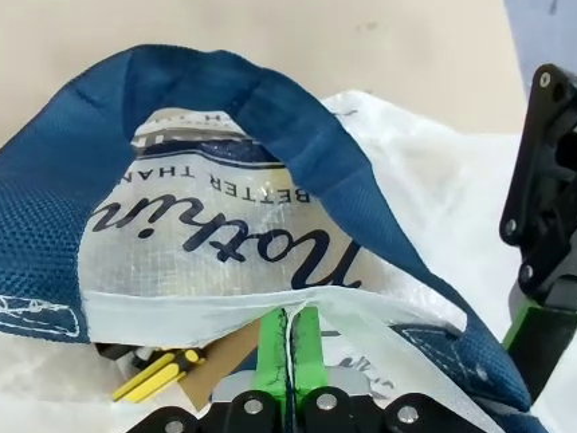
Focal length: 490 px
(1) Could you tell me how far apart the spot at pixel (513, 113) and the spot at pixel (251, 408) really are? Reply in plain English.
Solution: The actual distance between the spot at pixel (513, 113) and the spot at pixel (251, 408) is close to 19.0 in.
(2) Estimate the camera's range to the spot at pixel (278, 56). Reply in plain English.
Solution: From the viewpoint of this photo, the spot at pixel (278, 56) is 15.0 in away.
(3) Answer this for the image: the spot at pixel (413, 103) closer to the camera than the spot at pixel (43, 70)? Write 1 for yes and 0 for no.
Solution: 0
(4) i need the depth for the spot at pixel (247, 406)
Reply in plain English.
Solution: From the lens, the spot at pixel (247, 406) is about 4.0 in away.
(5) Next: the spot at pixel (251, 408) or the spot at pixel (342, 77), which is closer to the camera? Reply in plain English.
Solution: Between the spot at pixel (342, 77) and the spot at pixel (251, 408), the nearer to the camera turns out to be the spot at pixel (251, 408).
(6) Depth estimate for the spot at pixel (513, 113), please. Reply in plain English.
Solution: The range from the camera to the spot at pixel (513, 113) is 19.0 in.
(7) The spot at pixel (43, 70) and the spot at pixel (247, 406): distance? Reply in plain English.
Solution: Between the spot at pixel (43, 70) and the spot at pixel (247, 406), the distance is 12.1 in.
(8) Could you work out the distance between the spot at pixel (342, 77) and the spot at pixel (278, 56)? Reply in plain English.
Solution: The distance separating the spot at pixel (342, 77) and the spot at pixel (278, 56) is roughly 2.4 in.
